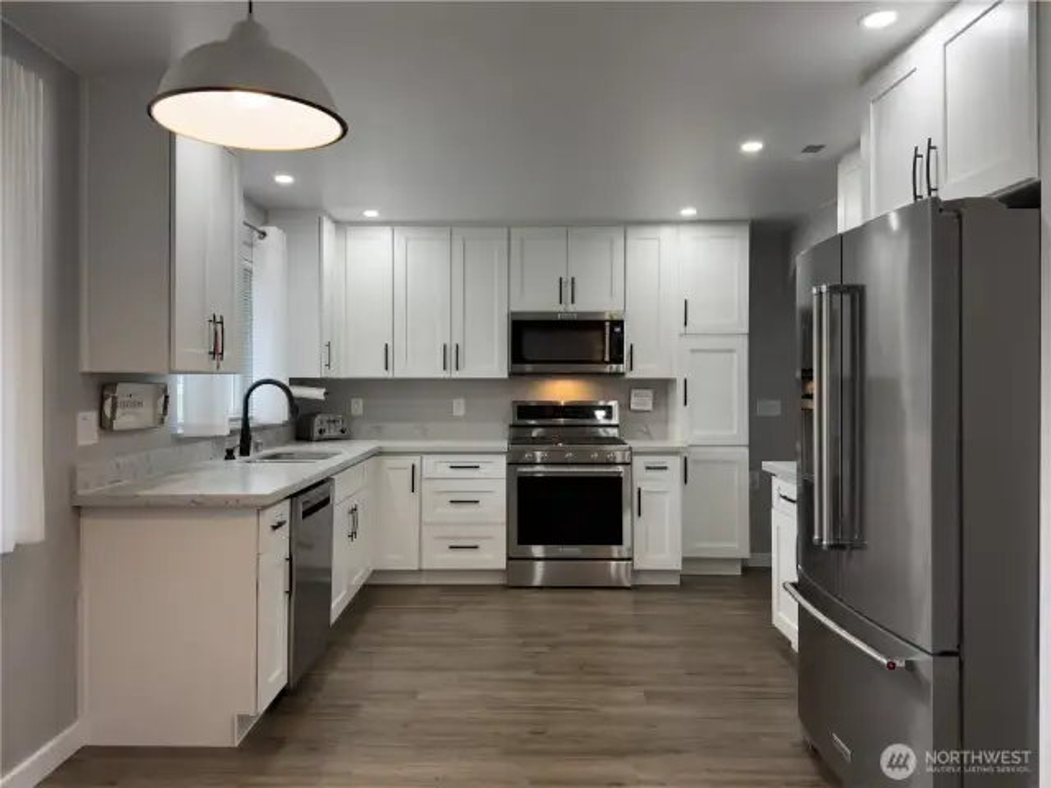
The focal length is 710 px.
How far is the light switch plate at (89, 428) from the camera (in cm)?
260.9
